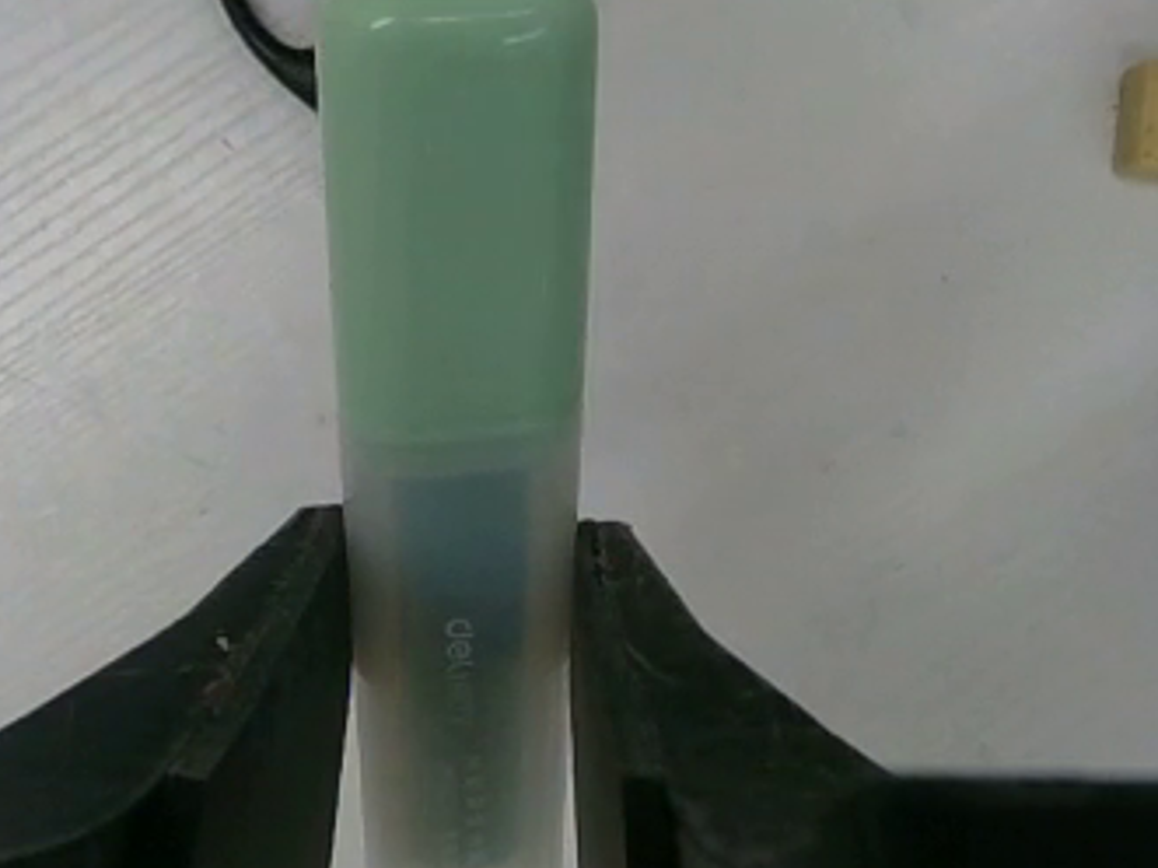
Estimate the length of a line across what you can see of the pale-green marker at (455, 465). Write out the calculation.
Actual span: about 2.2 cm
Opposite edges: (344, 465), (575, 465)
Span in the image = 575 - 344 = 231 px
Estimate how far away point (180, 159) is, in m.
0.28
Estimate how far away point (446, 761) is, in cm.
14.2
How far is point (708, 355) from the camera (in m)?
0.28
